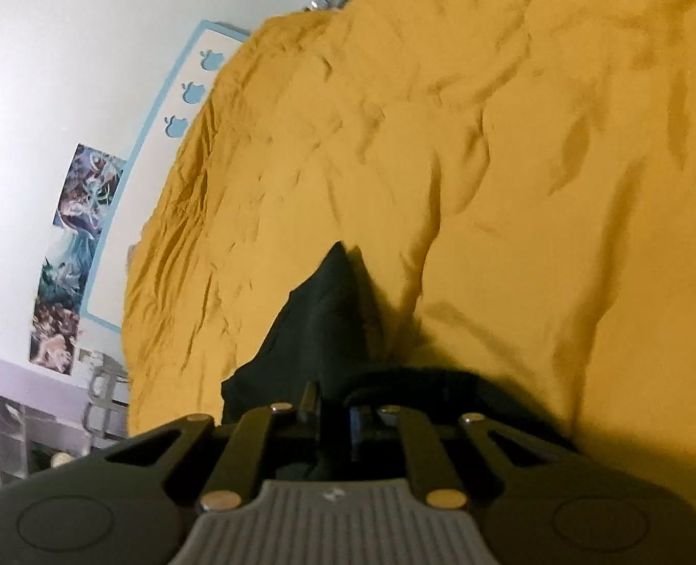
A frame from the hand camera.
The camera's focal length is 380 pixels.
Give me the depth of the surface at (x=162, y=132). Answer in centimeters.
It's roughly 147.8 cm from the lens.
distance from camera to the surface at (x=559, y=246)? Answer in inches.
It's about 6.4 in away.
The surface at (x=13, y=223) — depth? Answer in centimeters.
It's 136.2 cm away.
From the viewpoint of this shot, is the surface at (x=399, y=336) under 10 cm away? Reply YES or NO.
NO
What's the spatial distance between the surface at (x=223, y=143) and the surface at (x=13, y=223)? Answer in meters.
It's about 1.227 m.
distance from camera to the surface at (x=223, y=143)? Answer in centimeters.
That's 126.4 cm.
